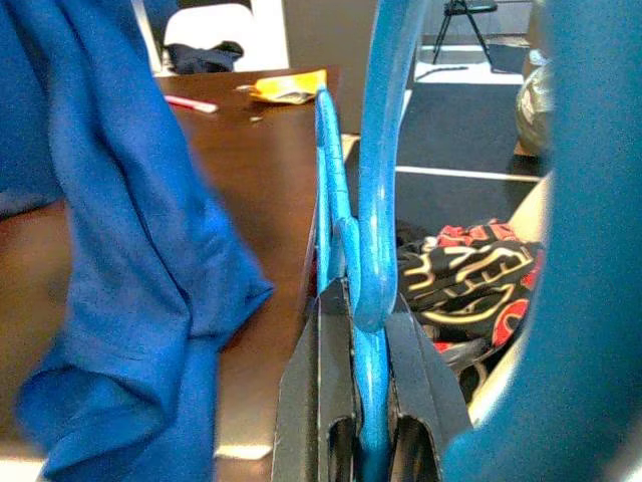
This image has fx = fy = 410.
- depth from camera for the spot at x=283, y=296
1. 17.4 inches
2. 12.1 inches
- 2
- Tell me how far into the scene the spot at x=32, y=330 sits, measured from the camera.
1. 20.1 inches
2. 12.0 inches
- 2
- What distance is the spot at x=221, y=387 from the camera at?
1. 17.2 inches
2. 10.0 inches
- 2
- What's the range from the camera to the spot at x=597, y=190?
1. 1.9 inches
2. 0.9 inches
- 1
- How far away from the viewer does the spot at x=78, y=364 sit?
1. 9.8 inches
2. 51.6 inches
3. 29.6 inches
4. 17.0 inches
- 1
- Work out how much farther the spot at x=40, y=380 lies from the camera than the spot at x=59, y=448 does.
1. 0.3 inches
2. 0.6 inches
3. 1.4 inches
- 3
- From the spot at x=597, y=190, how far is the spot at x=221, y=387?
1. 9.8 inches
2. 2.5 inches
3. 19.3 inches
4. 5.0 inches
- 1
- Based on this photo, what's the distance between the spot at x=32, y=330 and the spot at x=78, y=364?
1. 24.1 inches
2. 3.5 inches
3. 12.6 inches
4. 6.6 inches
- 2
